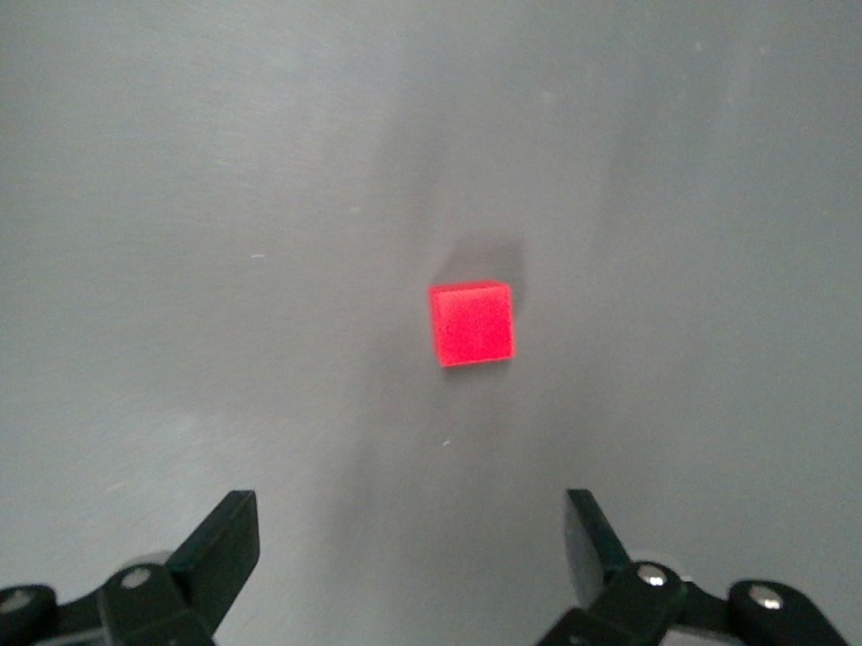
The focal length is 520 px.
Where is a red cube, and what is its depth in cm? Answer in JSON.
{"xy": [472, 323], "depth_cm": 23.9}
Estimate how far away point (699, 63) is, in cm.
26.9
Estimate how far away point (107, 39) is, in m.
0.236
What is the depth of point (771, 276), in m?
0.291
